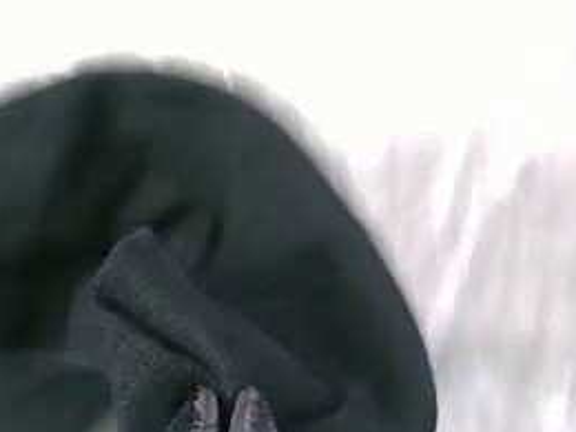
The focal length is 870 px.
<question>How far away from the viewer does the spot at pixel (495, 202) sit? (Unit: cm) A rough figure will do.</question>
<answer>46</answer>
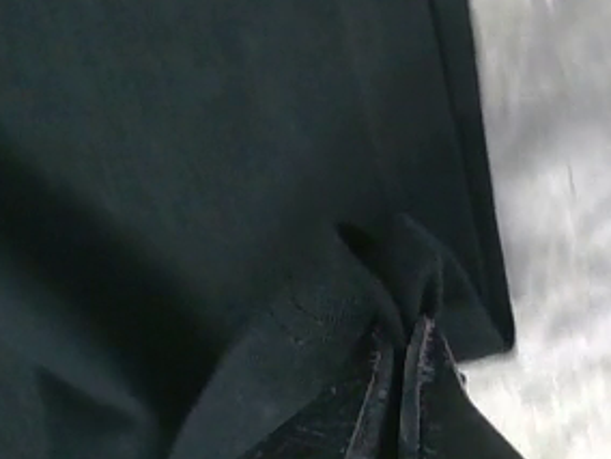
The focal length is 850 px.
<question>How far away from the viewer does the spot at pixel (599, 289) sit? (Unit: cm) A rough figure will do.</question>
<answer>20</answer>
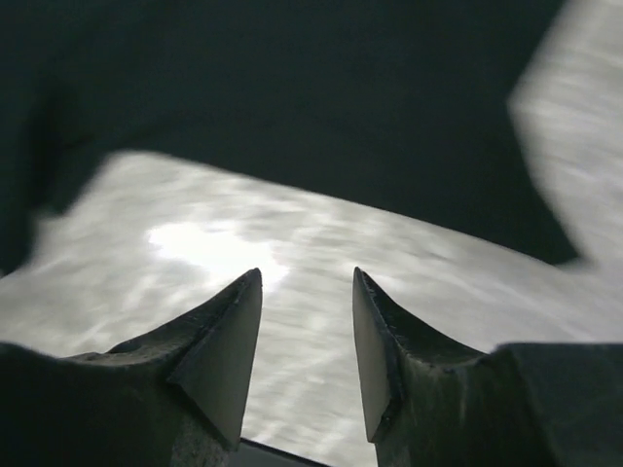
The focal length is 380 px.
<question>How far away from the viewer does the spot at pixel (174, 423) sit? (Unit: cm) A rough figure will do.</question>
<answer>6</answer>
